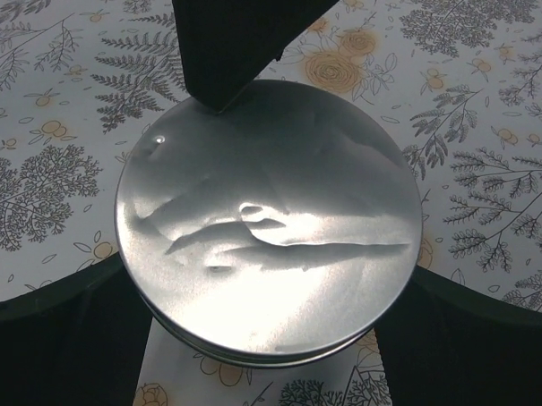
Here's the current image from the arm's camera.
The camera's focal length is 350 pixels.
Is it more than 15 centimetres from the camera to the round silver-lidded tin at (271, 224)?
No
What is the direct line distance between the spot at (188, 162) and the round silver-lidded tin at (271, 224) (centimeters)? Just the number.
2.9
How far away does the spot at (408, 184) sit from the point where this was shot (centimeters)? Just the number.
9.8
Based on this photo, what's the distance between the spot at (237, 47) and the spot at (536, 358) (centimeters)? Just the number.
8.7
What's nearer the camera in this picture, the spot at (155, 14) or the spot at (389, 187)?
spot at (389, 187)
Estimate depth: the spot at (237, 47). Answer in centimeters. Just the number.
8.8
